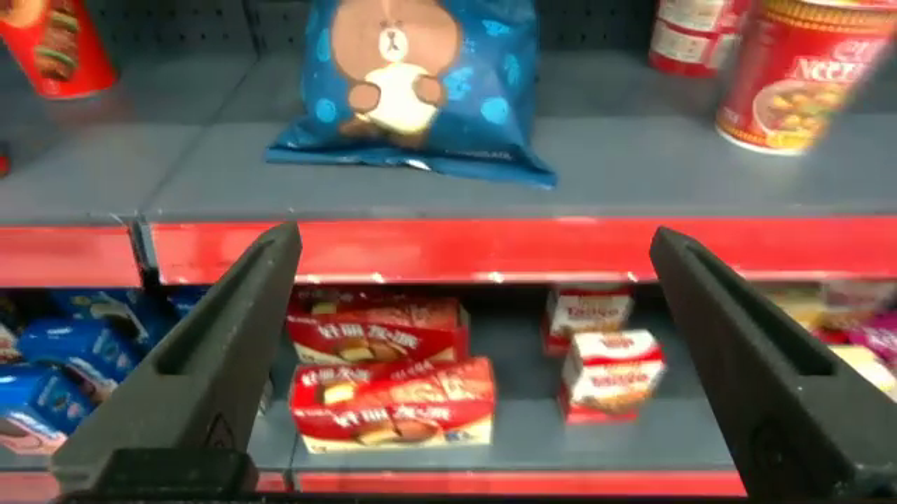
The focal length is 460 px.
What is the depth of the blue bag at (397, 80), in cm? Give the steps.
True span ~ 15.9 cm
Endpoints: (302, 72), (532, 93)
Span in the image = sqrt((532 - 302)**2 + (93 - 72)**2) = 231 px
Distance = focal length * true span / span in the image = 460 * 15.9 / 231 = 31.7 cm
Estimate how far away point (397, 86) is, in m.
0.294
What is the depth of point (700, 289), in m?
0.100
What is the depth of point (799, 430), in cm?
7.2
